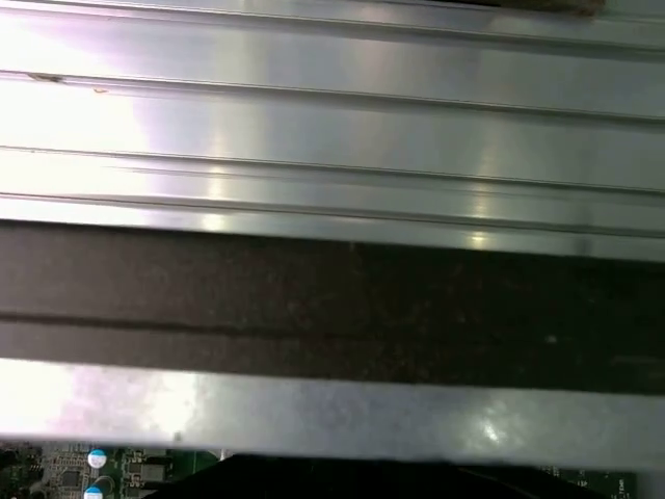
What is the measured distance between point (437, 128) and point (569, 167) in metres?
0.075

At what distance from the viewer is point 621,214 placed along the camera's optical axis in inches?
9.01

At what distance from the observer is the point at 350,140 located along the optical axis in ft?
0.727

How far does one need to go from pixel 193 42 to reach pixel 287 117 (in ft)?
0.212

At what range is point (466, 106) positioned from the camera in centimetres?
22.0

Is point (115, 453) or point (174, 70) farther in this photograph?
point (174, 70)

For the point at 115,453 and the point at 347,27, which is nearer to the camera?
the point at 115,453

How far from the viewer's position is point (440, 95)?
0.220m

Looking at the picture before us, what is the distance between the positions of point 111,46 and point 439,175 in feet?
0.621

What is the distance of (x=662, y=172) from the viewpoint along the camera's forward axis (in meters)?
0.223

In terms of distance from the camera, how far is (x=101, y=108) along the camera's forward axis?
21.9cm

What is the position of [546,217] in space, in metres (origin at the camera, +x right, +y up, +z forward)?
(0.119, 0.021, 0.228)

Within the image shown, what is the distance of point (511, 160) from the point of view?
8.76 inches

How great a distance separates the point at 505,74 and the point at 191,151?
175 mm

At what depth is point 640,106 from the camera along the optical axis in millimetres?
220

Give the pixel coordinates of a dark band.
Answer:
(334, 301)

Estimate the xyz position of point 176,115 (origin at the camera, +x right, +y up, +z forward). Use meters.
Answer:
(-0.084, 0.075, 0.220)
